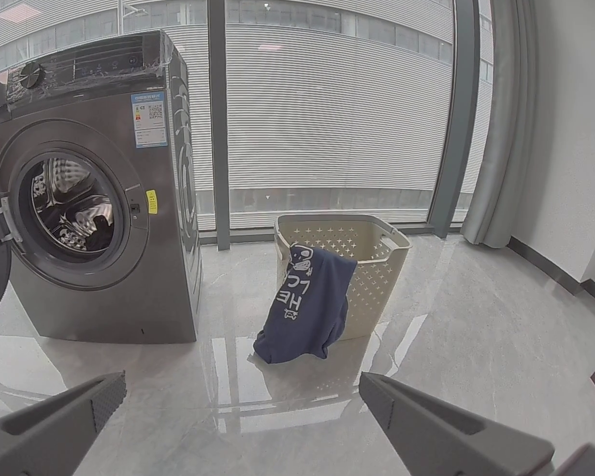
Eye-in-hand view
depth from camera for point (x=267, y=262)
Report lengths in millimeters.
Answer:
1229
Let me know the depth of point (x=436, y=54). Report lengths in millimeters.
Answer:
1313
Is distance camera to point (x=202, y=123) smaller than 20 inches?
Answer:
no
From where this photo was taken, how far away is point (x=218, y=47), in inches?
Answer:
35.2
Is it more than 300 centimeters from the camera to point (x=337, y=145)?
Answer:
no
